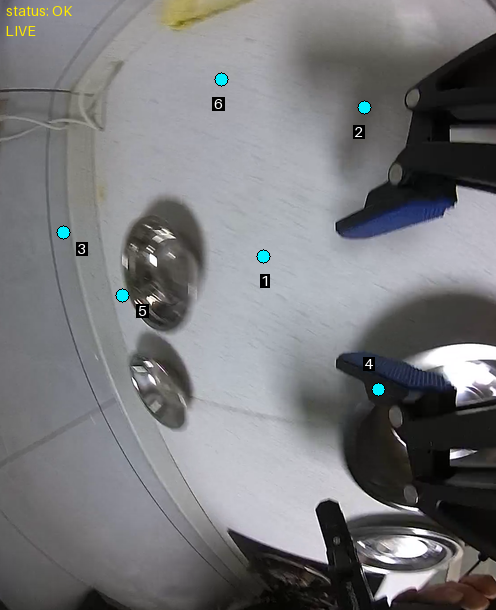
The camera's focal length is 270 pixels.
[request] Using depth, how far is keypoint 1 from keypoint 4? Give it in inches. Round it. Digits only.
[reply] 7
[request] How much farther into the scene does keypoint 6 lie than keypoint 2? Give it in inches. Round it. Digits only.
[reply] 2
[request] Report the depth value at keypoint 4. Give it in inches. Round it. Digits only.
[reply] 3
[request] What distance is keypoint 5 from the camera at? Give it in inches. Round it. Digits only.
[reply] 16
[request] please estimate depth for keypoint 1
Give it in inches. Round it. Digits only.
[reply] 9
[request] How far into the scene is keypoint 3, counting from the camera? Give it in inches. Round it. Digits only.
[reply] 14
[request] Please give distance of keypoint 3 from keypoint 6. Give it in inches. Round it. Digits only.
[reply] 13
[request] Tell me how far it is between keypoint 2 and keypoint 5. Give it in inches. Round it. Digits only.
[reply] 15
